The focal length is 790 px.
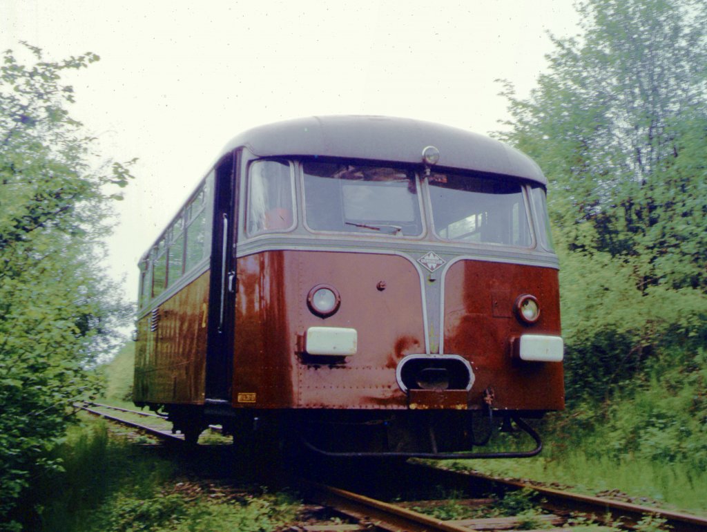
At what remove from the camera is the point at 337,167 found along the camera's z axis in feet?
20.1

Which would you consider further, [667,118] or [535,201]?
[667,118]

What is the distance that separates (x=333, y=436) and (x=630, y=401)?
13.9 ft

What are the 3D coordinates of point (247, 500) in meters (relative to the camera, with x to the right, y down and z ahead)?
(-0.80, 1.77, 6.00)

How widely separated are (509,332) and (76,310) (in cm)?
353

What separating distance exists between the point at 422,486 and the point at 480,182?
2645mm

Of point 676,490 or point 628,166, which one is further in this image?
point 628,166

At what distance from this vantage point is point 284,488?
6.60 metres

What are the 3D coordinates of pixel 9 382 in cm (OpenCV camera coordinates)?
(-230, 78, 530)

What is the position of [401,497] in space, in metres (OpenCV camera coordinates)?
(0.38, 1.83, 6.30)

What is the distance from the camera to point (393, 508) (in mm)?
5098

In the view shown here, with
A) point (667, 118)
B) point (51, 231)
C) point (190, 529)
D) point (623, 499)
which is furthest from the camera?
point (667, 118)

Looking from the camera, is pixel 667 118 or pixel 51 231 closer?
pixel 51 231

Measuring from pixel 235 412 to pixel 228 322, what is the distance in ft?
2.40

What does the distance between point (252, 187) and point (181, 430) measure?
624 cm

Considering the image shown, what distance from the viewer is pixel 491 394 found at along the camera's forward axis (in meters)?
6.05

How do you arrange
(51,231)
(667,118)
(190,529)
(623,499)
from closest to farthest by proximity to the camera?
1. (190,529)
2. (623,499)
3. (51,231)
4. (667,118)

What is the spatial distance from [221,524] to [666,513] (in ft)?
8.89

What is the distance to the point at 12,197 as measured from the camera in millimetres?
6125

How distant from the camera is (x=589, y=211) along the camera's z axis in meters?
10.9

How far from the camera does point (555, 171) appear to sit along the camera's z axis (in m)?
11.1

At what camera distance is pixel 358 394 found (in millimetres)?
5680

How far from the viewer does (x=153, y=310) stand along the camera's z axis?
11.2m
